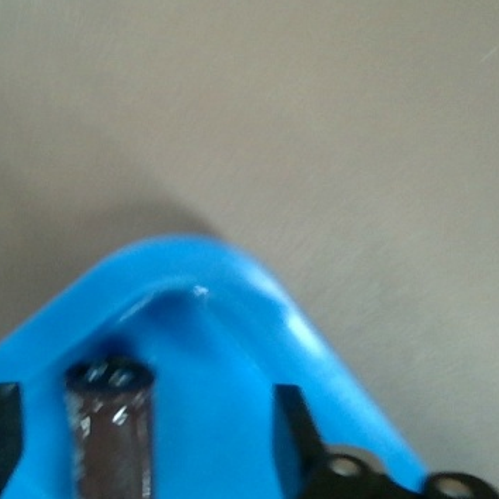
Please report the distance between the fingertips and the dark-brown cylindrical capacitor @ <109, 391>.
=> Around 1.6 cm, I'd say.
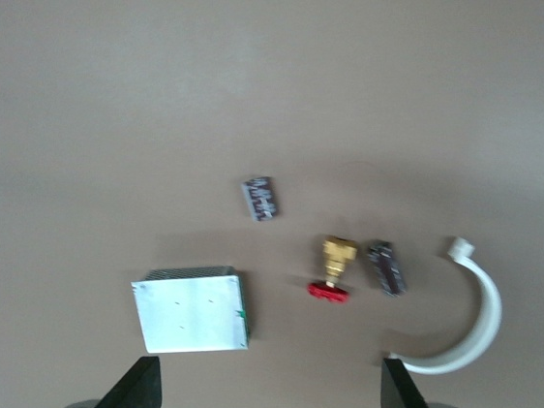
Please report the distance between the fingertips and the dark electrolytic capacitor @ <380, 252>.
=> Around 30.4 cm, I'd say.
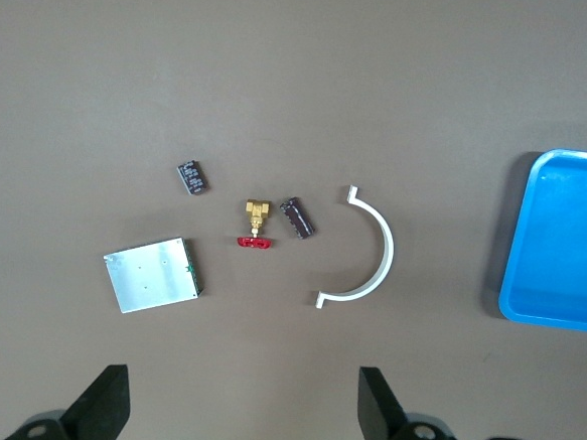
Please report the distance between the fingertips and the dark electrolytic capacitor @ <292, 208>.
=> Around 44.5 cm, I'd say.
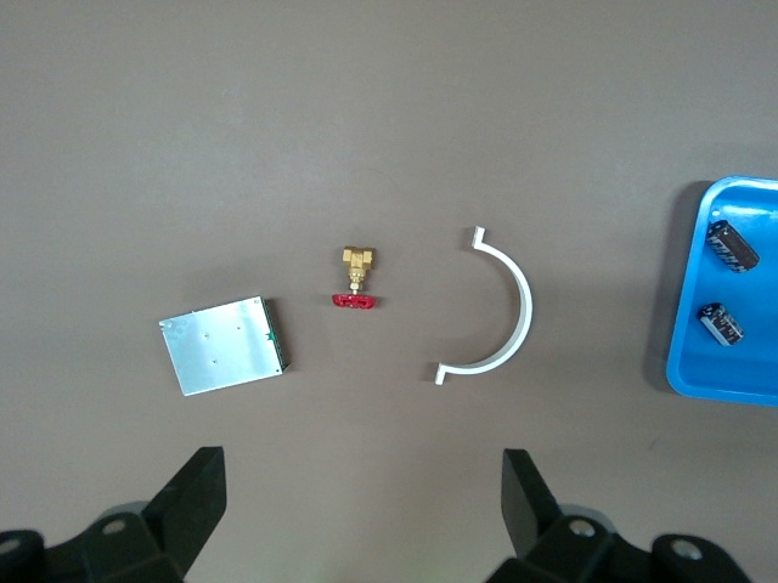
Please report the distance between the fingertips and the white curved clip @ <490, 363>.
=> Around 42.9 cm, I'd say.
